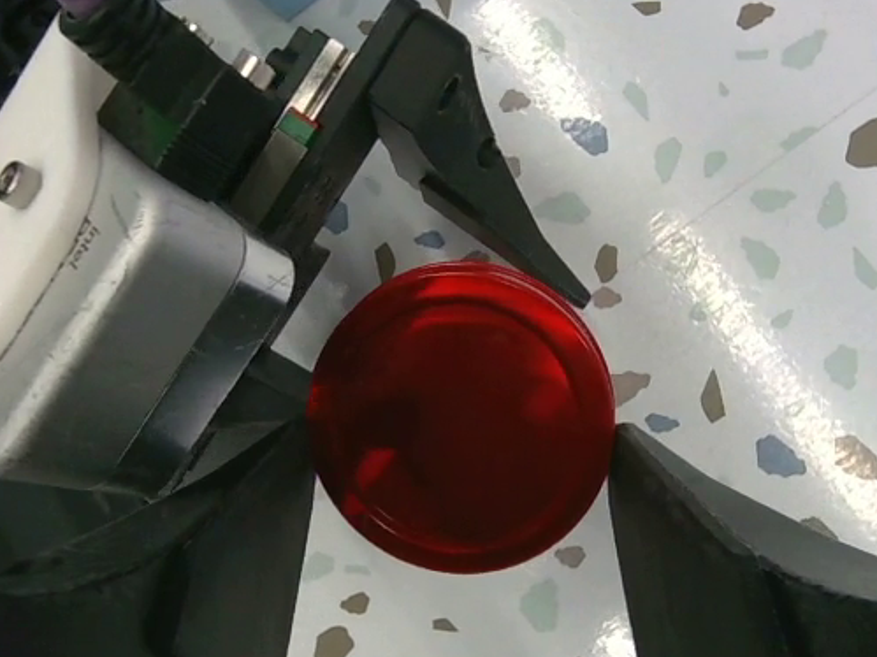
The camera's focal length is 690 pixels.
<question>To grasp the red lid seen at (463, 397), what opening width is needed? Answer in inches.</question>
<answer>2.4 inches</answer>
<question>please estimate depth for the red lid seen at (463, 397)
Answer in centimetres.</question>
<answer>13.7 centimetres</answer>
